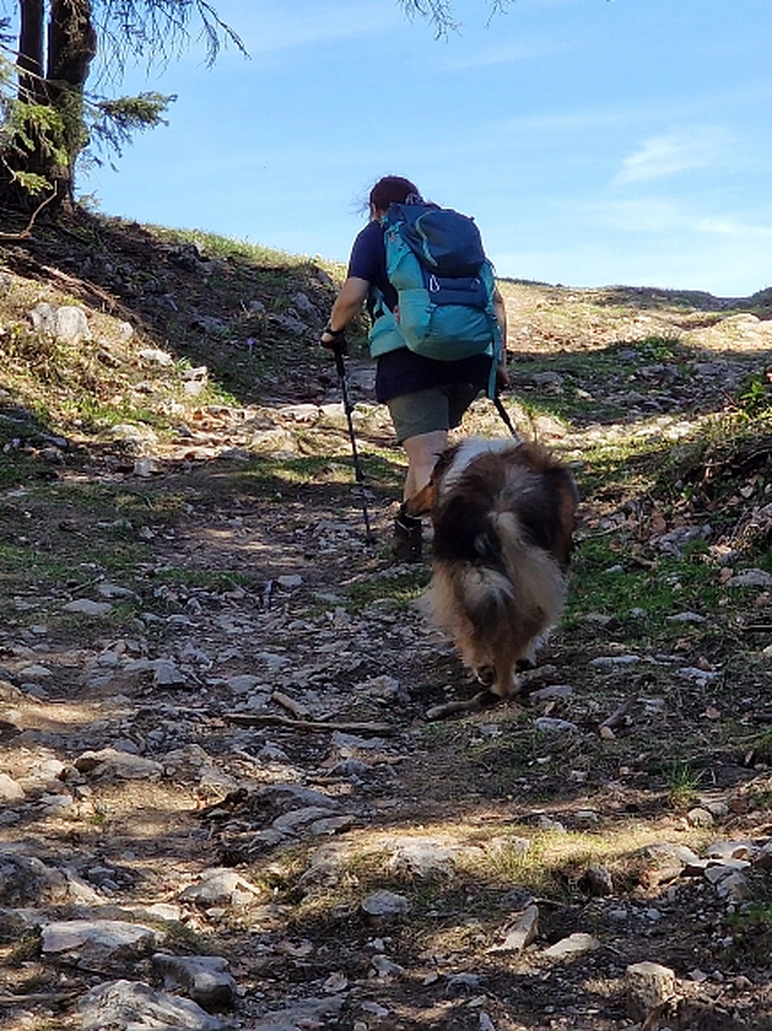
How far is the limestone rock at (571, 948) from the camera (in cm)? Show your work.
Edges: (545, 958), (595, 937)
True size ≈ 14.1 cm
Size in pixels = √((595 − 545)² + (958 − 937)²) = 54 px
Focal length ≈ 1240 px
Distance from the camera = focal length × true size ÷ size in pixels = 1240 × 14.1 ÷ 54 = 323.8 cm
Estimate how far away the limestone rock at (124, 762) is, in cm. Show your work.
Edges: (73, 762), (163, 767)
True size ≈ 32.8 cm
Size in pixels = √((163 − 73)² + (767 − 762)²) = 90 px
Distance from the camera = focal length × true size ÷ size in pixels = 1240 × 32.8 ÷ 90 = 451.9 cm
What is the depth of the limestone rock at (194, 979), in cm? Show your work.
Edges: (155, 974), (234, 979)
True size ≈ 19.4 cm
Size in pixels = √((234 − 155)² + (979 − 974)²) = 79 px
Distance from the camera = focal length × true size ÷ size in pixels = 1240 × 19.4 ÷ 79 = 304.5 cm
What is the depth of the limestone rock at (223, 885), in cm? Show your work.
Edges: (179, 893), (258, 889)
True size ≈ 23.0 cm
Size in pixels = √((258 − 179)² + (893 − 889)²) = 79 px
Distance from the camera = focal length × true size ÷ size in pixels = 1240 × 23.0 ÷ 79 = 361.0 cm
